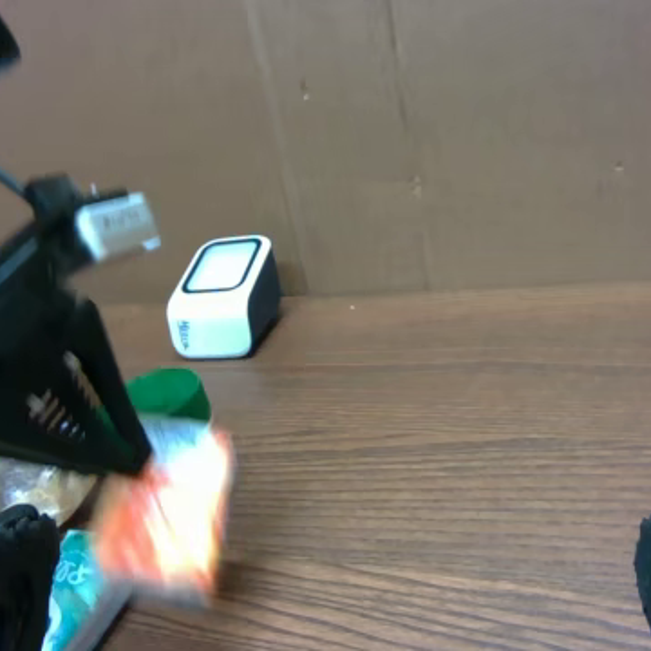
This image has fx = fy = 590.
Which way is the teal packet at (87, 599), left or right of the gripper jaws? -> left
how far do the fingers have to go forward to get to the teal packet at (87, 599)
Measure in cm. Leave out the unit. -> 14.5
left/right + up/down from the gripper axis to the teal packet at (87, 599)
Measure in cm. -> 14.3 left; 18.7 down
